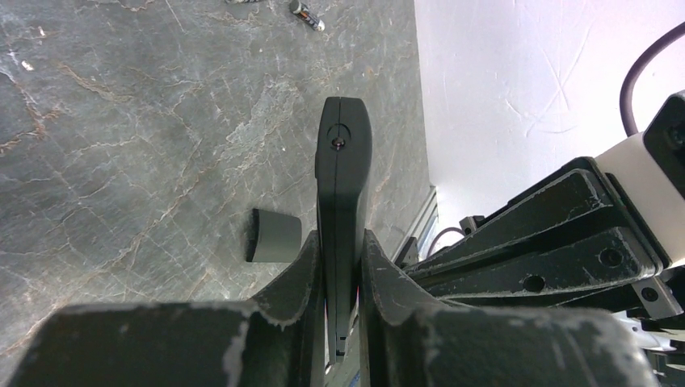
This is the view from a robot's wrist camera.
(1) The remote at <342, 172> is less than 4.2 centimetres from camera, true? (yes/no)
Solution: No
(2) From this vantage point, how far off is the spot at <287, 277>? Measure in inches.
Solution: Roughly 3.7 inches
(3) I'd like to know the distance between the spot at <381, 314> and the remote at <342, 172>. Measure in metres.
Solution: Roughly 0.035 metres
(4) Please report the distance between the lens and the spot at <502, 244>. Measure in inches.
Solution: Roughly 6.8 inches
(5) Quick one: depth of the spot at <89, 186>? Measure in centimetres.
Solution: Roughly 15.6 centimetres
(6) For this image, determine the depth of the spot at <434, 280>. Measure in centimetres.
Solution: Roughly 17.9 centimetres
